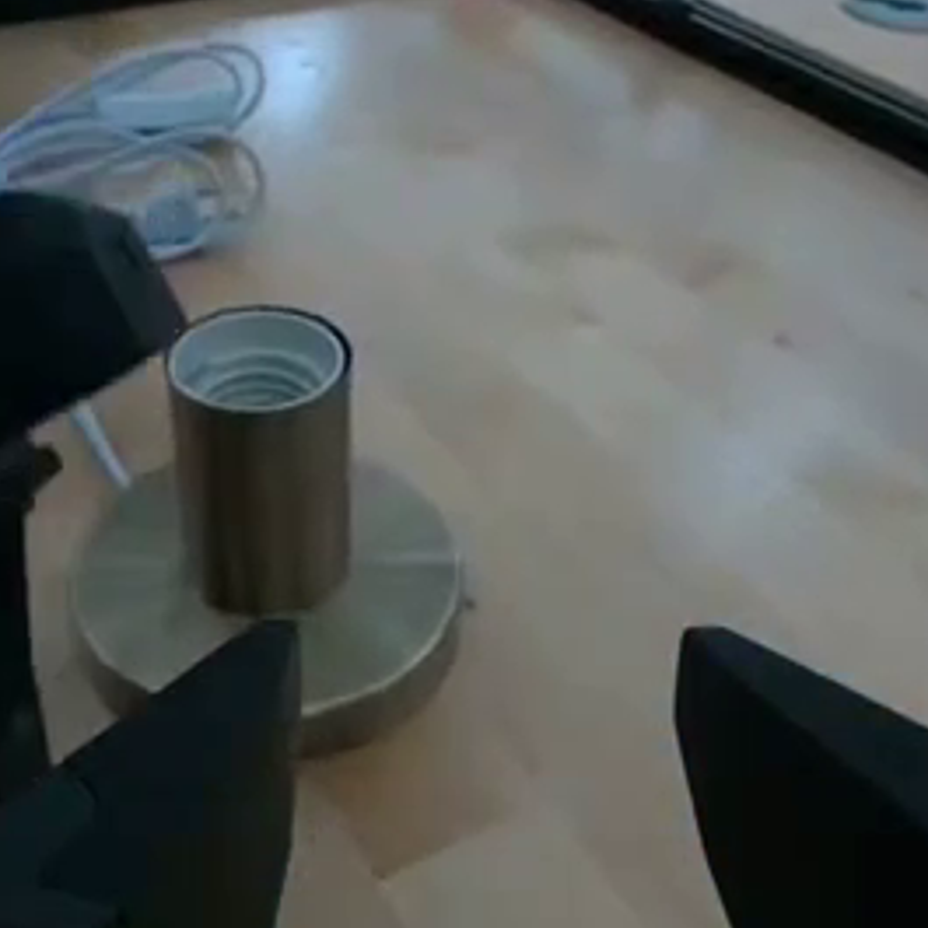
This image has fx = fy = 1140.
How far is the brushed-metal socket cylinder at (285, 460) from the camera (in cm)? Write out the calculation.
Actual size ~ 3.8 cm
Edges: (176, 460), (348, 460)
Size in the image = 348 - 176 = 172 px
Distance from the camera = focal length * actual size / size in the image = 1140 * 3.8 / 172 = 25.2 cm
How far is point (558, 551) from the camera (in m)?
0.317
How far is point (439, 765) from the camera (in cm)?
26.2
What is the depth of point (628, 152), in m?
0.520
